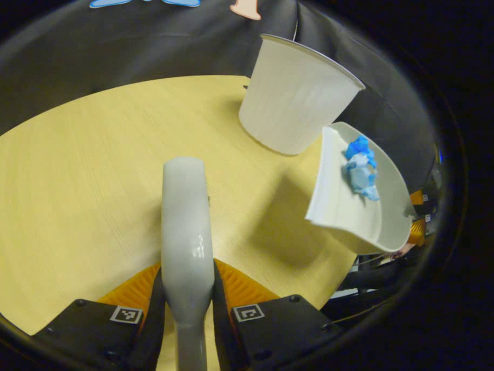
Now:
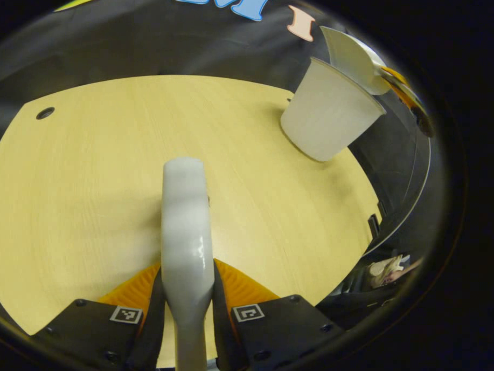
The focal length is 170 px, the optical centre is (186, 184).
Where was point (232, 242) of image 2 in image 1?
hidden
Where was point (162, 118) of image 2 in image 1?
[89, 155]
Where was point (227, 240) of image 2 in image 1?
hidden
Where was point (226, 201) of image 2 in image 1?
hidden
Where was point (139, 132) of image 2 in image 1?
[64, 183]
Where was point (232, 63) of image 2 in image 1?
[173, 59]
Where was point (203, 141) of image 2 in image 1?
[141, 178]
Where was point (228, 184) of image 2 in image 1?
hidden
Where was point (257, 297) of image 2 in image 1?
on the gripper
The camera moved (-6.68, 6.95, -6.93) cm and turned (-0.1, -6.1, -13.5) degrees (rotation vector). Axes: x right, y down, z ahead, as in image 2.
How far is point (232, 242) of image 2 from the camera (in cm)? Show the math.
In image 1: hidden, so can't triangulate
Depth ≈ 21.7 cm
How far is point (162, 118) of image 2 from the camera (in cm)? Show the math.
In image 1: (89, 155)
Lens distortion: too large to triangulate
Depth ≈ 33.1 cm
